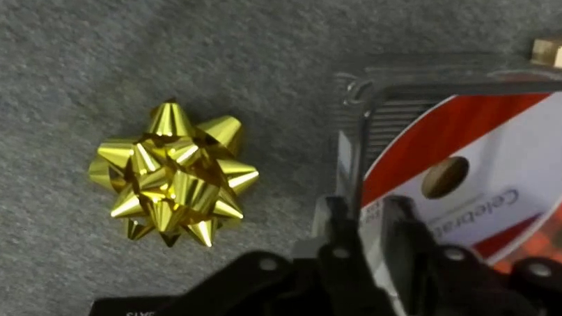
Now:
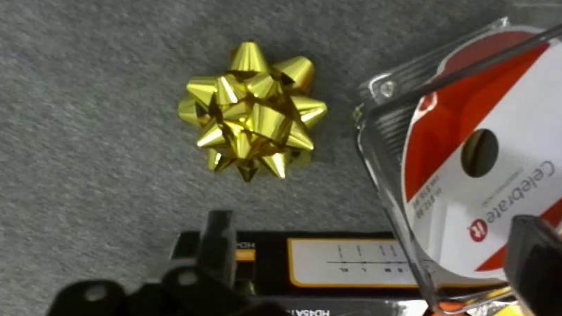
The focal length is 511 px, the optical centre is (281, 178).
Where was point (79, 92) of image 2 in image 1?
out of view
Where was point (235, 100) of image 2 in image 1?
[153, 167]
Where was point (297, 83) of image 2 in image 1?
[224, 145]
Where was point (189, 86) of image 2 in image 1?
[100, 149]
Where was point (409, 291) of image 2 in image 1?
out of view
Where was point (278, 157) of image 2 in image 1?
[203, 225]
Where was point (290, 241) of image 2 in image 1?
hidden
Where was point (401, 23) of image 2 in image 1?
[337, 81]
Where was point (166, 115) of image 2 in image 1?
[74, 176]
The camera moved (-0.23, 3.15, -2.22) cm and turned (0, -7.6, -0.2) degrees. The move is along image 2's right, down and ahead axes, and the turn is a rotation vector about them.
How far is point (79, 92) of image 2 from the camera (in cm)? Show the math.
In image 1: out of view, so can't triangulate
Depth by eye ≈ 26.0 cm
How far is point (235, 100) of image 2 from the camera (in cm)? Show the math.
In image 1: (153, 167)
Lens distortion: small
Corrected for the turn = (153, 167) rotated by (0, 7.6, 0.2) degrees = (223, 167)
Disparity in y = 167 − 100 = 67 px
Pixels from centre = 167 − 178 = -11 px
Depth = (focal length × move down − pixels from centre × move ahead) ÷ disparity = (511 × 3.15 − (-11) × (-2.22)) ÷ 67 = (1609.65 − 24.42) ÷ 67 = 1585.23 ÷ 67 = 23.7 cm
